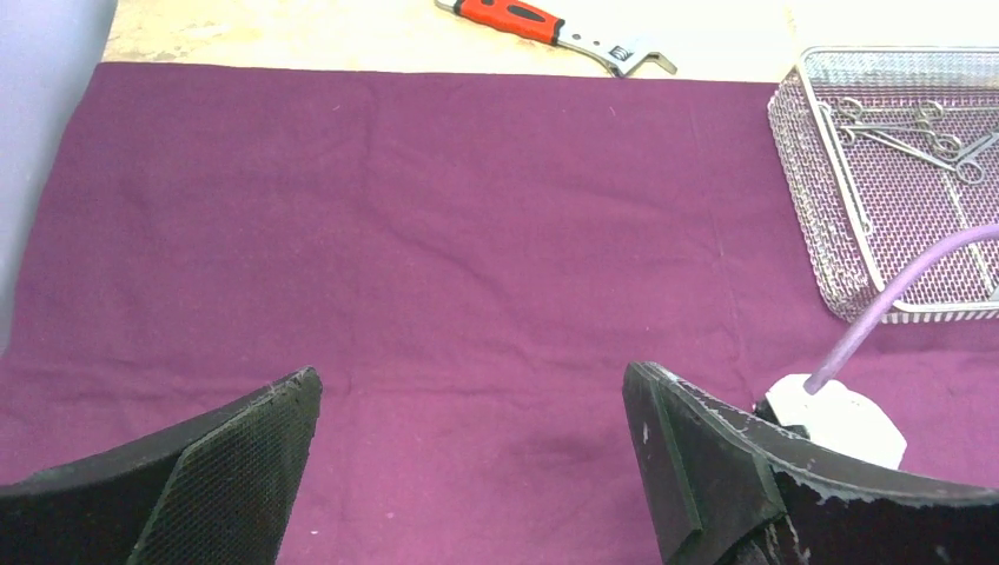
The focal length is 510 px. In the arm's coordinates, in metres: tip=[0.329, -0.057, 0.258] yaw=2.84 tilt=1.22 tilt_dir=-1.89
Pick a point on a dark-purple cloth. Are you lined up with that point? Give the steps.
Dark-purple cloth: pixel (460, 238)
Where the gripper would land if it went straight down: (468, 440)
Offset right in the picture ≈ -0.013 m
Offset up in the picture ≈ 0.163 m
Picture right, in the arm's axes = (cos(yaw), sin(yaw)) = (cos(2.84), sin(2.84)) = (-0.955, 0.297)
Picture up, in the arm's axes = (-sin(yaw), cos(yaw)) = (-0.297, -0.955)
Move = offset right · picture right + offset up · picture up = -0.013 · (-0.955, 0.297) + 0.163 · (-0.297, -0.955) = (-0.036, -0.160) m
Target = tip + move = (0.329, -0.057) + (-0.036, -0.160) = (0.293, -0.217) m
Distance to move = √((-0.036)² + (-0.160)²) = 0.164 m
Lined up (within 0.02 m)? 0.164 ≥ 0.02, so no
